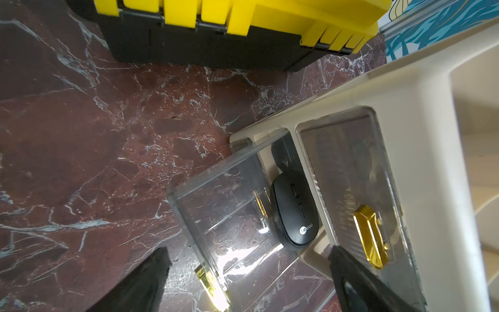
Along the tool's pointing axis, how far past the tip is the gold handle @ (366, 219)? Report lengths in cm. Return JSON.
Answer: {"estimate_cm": 3.4}
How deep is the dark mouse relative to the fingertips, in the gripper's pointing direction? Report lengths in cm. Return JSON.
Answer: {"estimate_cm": 10.3}
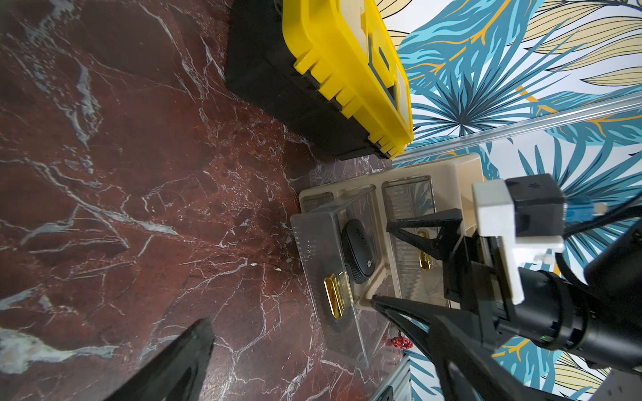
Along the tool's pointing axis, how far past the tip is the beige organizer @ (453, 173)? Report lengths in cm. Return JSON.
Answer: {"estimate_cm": 18.4}
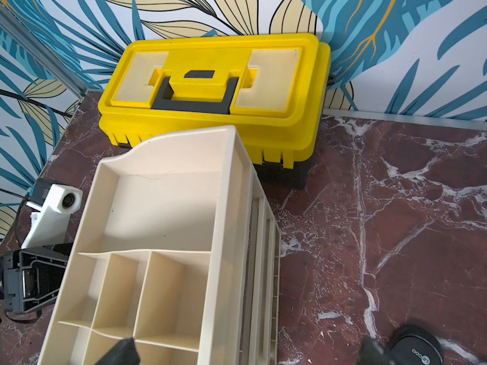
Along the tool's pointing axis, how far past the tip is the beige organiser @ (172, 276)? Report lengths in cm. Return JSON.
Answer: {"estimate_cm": 9.9}
